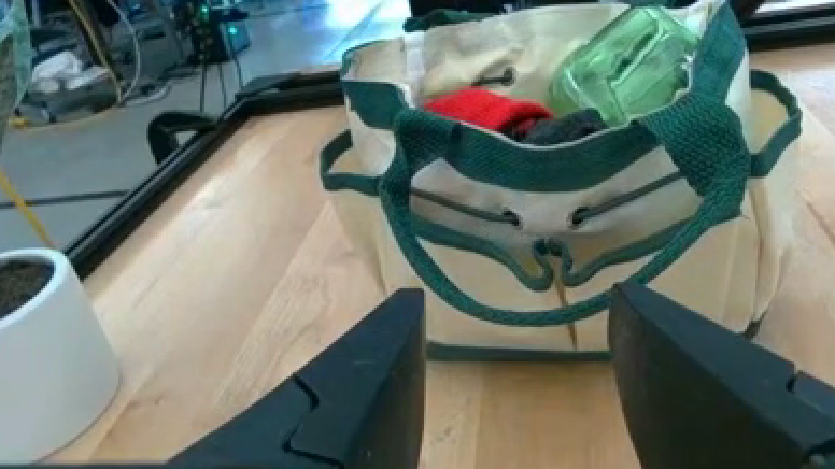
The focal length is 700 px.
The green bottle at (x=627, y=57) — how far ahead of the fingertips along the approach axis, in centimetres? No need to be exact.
21

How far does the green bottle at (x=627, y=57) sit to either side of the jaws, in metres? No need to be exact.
right 0.07

